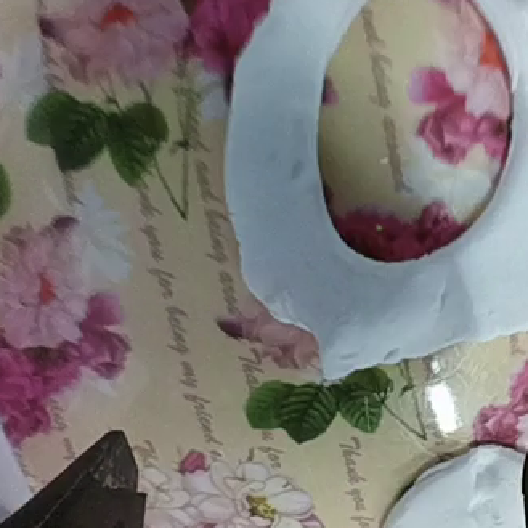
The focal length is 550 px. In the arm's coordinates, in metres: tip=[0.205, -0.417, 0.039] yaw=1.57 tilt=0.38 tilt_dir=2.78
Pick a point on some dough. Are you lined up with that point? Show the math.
Dough: at (281, 132)
Spot straight below the gripper: (318, 379)
Gap right in the image: about -0.008 m
Gap up in the image: about 0.061 m
Image right, in the arm's axes = (cos(yaw), sin(yaw)) = (cos(1.57), sin(1.57)) = (0.001, 1.000)
Image up, in the arm's axes = (-sin(yaw), cos(yaw)) = (-1.000, 0.001)
Move = gap right * image right + gap up * image up = -0.008 * (0.001, 1.000) + 0.061 * (-1.000, 0.001) = (-0.061, -0.008) m
Goal = tip + move = (0.205, -0.417) + (-0.061, -0.008) = (0.144, -0.425) m
Distance to move = sqrt((-0.061)^2 + (-0.008)^2) = 0.062 m
Lined up (within 0.02 m)? 0.062 >= 0.02, so no
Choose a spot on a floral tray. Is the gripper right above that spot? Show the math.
Floral tray: at (47, 53)
Spot straight below the gripper: (318, 379)
Gap right in the image: about -0.067 m
Gap up in the image: about 0.082 m
Image right, in the arm's axes = (cos(yaw), sin(yaw)) = (cos(1.57), sin(1.57)) = (0.001, 1.000)
Image up, in the arm's axes = (-sin(yaw), cos(yaw)) = (-1.000, 0.001)
Move = gap right * image right + gap up * image up = -0.067 * (0.001, 1.000) + 0.082 * (-1.000, 0.001) = (-0.082, -0.067) m
Goal = tip + move = (0.205, -0.417) + (-0.082, -0.067) = (0.123, -0.484) m
Distance to move = sqrt((-0.082)^2 + (-0.067)^2) = 0.106 m
Lined up (within 0.02 m)? 0.106 >= 0.02, so no
